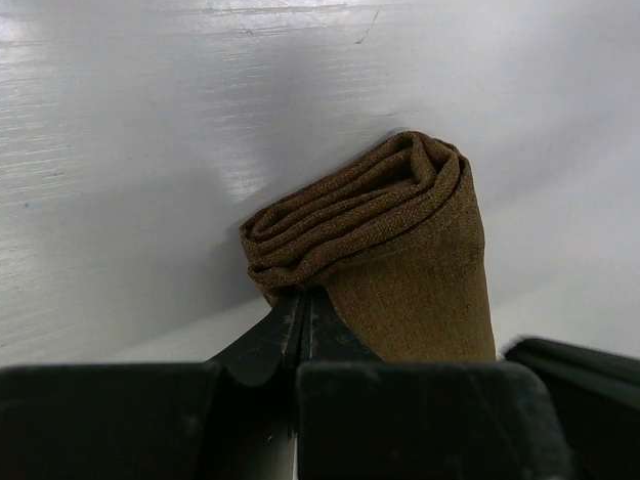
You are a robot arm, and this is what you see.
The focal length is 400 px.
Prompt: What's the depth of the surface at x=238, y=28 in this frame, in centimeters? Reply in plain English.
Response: Roughly 11.2 centimeters.

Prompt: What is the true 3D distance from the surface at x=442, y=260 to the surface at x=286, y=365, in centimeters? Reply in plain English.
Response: I'd say 9.8 centimeters.

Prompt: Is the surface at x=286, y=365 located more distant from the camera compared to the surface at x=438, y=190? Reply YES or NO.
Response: NO

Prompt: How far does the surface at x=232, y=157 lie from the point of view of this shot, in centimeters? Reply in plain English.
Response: I'd estimate 12.7 centimeters.

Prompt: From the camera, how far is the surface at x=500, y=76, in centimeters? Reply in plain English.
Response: Its depth is about 16.0 centimeters.

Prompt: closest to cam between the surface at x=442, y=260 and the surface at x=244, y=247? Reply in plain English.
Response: The surface at x=244, y=247 is nearer.

